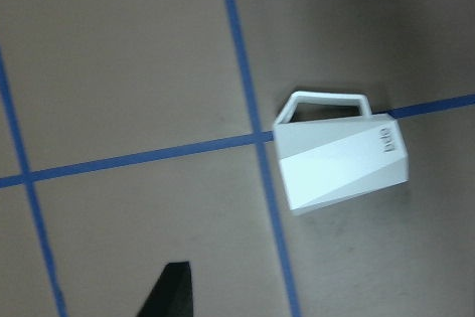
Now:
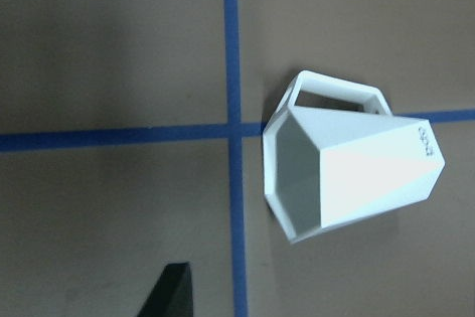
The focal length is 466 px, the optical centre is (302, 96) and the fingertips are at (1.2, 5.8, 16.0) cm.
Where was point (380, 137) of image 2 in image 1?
[339, 143]
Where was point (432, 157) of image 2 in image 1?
[392, 152]
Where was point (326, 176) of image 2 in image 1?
[290, 177]
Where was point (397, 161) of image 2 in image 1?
[354, 159]
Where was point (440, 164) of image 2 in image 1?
[402, 156]
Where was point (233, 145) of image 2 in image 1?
[259, 148]
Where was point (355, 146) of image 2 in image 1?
[312, 153]
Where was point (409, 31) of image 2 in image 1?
[402, 35]
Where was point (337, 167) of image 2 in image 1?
[299, 170]
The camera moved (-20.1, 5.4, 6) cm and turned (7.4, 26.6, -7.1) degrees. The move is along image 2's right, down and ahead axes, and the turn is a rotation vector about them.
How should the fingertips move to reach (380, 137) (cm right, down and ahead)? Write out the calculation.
Same point in image 1: (339, 143)
Lens distortion: small
Corrected for the turn = (339, 143) rotated by (-7.4, -26.6, 7.1) degrees = (100, 202)
Parallax in x = 100 - 380 = -280 px
Pixels from centre = 100 - 302 = -202 px
Depth = (focal length · move right - pixels from centre · move ahead) / parallax = (466 · (-20.1) - (-202) · 6) / (-280) = (-9366.6 - (-1212)) / (-280) = -8154.6 / (-280) = 29.1 cm
Right of the camera = (x - centre x) · depth / focal length = (380 - 302) · 29.1 / 466 = 4.9 cm
Down from the camera = (y - centre y) · depth / focal length = (137 - 96) · 29.1 / 466 = 2.6 cm
Offset = (right, down, depth) - fingertips = (4.9, 2.6, 29.1) - (1.2, 5.8, 16.0) = (3.7, -3.2, 13.1) cm
Between the fingers? no
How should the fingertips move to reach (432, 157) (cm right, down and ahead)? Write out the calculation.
Same point in image 1: (392, 152)
Lens distortion: small
Corrected for the turn = (392, 152) rotated by (-7.4, -26.6, 7.1) degrees = (159, 215)
Parallax in x = 159 - 432 = -273 px
Pixels from centre = 159 - 302 = -143 px
Depth = (focal length · move right - pixels from centre · move ahead) / parallax = (466 · (-20.1) - (-143) · 6) / (-273) = (-9366.6 - (-858)) / (-273) = -8508.6 / (-273) = 31.2 cm
Right of the camera = (x - centre x) · depth / focal length = (432 - 302) · 31.2 / 466 = 8.7 cm
Down from the camera = (y - centre y) · depth / focal length = (157 - 96) · 31.2 / 466 = 4.1 cm
Offset = (right, down, depth) - fingertips = (8.7, 4.1, 31.2) - (1.2, 5.8, 16.0) = (7.5, -1.7, 15.2) cm
Between the fingers? no
